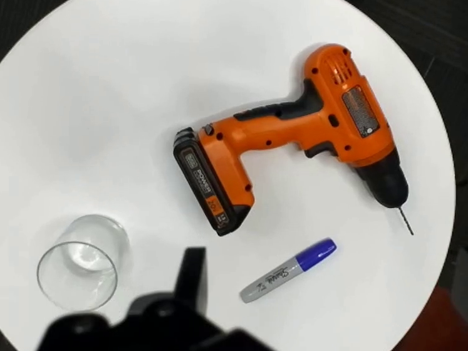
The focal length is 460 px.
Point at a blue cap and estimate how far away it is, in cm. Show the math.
Location: (318, 251)
Edge pixels: (299, 264), (333, 241)
Apparent span = √((333 - 299)² + (264 - 241)²) = 41 px
Actual span ≈ 5.0 cm
Distance from the camera = focal length · actual span / apparent span = 460 · 5.0 / 41 = 56.1 cm
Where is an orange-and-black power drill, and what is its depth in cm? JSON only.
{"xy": [332, 121], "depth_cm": 48.8}
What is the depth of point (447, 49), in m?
1.286
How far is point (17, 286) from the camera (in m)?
0.572
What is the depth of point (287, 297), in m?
0.601
